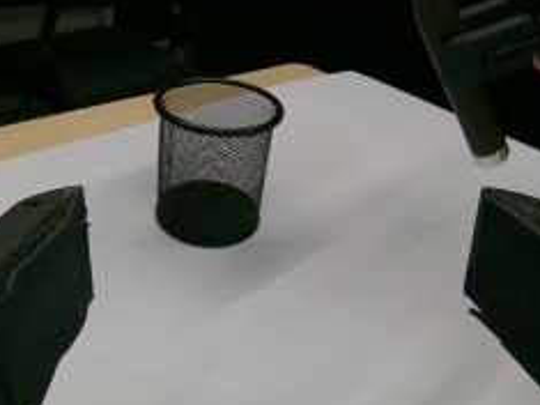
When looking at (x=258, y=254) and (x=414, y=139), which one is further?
(x=414, y=139)

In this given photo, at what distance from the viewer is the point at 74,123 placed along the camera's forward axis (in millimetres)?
539

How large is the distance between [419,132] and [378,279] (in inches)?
11.25

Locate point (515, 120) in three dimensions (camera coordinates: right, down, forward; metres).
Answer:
(0.591, -0.196, 1.230)

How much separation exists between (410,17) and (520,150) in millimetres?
861

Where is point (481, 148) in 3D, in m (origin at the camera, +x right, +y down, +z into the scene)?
(0.113, -0.029, 0.273)

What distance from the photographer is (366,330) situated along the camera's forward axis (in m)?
0.33

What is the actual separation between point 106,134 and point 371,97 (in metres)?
0.35

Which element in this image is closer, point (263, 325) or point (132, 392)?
point (132, 392)

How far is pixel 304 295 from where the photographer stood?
0.34 meters

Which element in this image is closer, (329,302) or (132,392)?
(132,392)

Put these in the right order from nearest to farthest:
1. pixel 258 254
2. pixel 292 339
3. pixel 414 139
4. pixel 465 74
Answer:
pixel 465 74 → pixel 292 339 → pixel 258 254 → pixel 414 139

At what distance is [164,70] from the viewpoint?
1.22 meters

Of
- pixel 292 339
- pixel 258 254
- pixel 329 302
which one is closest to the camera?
pixel 292 339

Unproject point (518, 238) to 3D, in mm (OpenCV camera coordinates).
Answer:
(44, 6, 90)

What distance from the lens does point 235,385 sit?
27.6 centimetres

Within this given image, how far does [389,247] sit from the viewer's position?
0.41 meters

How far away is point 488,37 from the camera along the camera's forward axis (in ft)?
0.76

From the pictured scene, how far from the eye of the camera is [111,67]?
46.73 inches

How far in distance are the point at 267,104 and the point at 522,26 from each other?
0.590 ft

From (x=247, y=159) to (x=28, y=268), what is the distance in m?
0.26

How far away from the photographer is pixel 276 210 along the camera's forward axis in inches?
16.67

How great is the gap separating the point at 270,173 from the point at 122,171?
134 millimetres
